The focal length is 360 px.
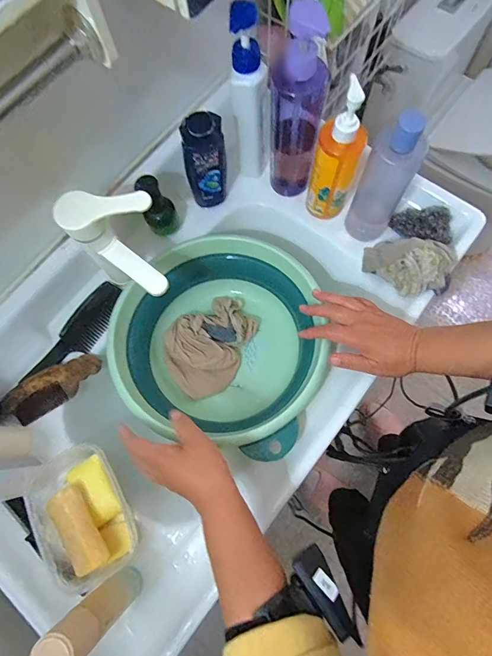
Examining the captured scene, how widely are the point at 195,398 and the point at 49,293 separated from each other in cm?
27.4

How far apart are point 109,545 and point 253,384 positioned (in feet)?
0.95

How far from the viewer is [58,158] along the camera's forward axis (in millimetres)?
503

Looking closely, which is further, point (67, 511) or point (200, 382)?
point (200, 382)

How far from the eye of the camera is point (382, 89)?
0.91 metres

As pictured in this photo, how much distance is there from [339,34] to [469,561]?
692mm

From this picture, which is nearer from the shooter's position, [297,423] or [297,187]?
[297,423]

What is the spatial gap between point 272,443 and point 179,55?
535mm

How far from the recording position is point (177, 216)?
598mm

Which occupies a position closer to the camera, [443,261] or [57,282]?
[443,261]

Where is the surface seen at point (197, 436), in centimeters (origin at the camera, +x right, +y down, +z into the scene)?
(-5.4, 12.1, 40.5)

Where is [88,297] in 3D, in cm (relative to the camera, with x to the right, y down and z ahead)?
(-25.0, -4.8, 57.6)

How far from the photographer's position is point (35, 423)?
1.736 ft

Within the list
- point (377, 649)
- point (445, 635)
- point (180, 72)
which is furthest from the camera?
point (180, 72)

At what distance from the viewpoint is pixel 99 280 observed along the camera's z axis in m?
0.58

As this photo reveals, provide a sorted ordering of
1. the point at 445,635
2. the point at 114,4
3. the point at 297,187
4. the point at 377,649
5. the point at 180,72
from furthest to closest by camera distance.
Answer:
the point at 297,187, the point at 180,72, the point at 114,4, the point at 377,649, the point at 445,635

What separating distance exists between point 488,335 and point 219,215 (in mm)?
436

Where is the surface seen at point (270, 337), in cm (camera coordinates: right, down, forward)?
(4.0, 1.5, 60.6)

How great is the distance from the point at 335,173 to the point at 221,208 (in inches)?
8.19

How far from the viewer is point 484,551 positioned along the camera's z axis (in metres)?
0.23

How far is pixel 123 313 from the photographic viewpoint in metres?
0.54

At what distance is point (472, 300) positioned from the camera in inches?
53.34

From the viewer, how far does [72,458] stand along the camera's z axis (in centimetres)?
48.8
